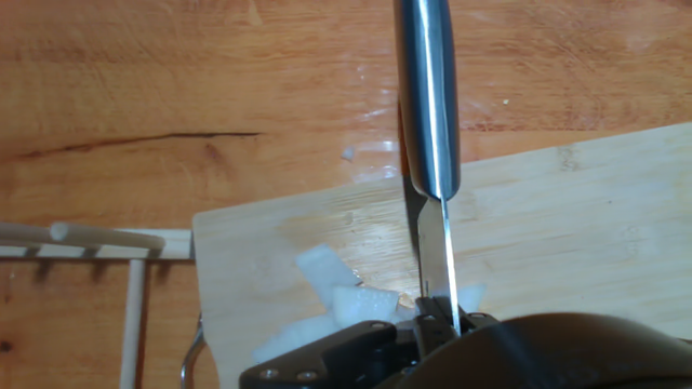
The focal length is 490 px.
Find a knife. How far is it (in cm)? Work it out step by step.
Position in the image: (426, 52)
Opposite edges: (410, 167), (458, 165)
Apparent size = √((458 − 410)² + (167 − 165)²) = 48 px
Real size ≈ 1.8 cm
Depth = focal length × real size / apparent size = 490 × 1.8 / 48 = 18.4 cm
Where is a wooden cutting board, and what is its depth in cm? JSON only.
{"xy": [573, 212], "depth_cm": 28.9}
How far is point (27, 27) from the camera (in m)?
0.378
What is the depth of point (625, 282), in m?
0.280
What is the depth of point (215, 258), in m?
0.311
